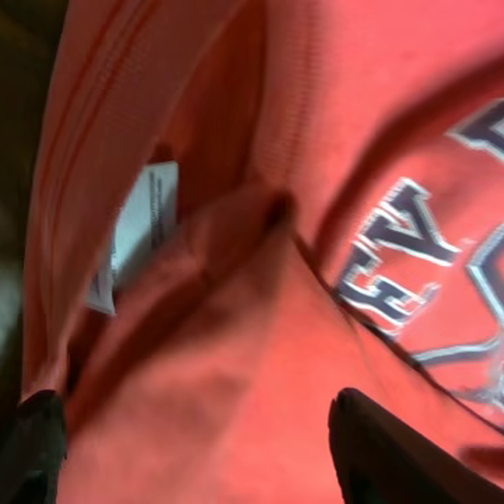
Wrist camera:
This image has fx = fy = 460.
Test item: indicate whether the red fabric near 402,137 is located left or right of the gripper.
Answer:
Right
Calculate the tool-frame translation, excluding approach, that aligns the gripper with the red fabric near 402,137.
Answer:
6.4 cm to the right and 4.2 cm up
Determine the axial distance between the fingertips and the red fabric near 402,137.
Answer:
7.3 cm
